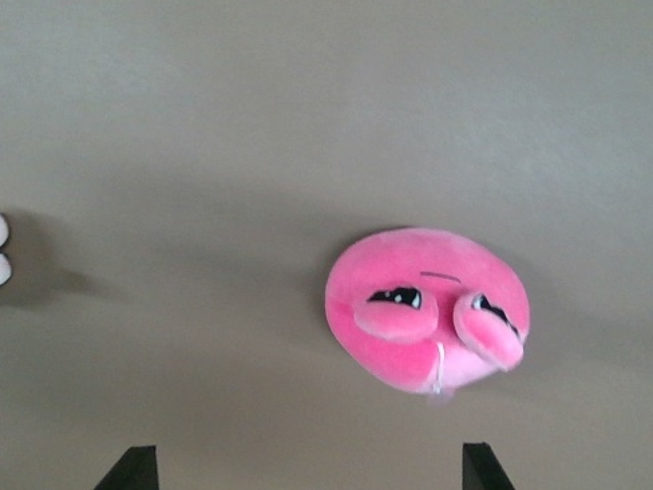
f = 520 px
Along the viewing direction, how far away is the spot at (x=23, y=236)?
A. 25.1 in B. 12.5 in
A
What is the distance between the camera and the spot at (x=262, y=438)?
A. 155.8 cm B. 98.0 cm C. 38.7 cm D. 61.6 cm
D
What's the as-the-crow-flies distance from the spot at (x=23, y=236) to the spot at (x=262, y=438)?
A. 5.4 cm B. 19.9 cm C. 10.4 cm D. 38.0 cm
D
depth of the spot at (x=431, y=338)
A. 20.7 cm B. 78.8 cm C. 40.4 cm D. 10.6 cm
C
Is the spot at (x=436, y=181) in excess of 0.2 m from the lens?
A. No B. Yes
B
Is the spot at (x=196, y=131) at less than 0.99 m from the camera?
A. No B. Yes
B
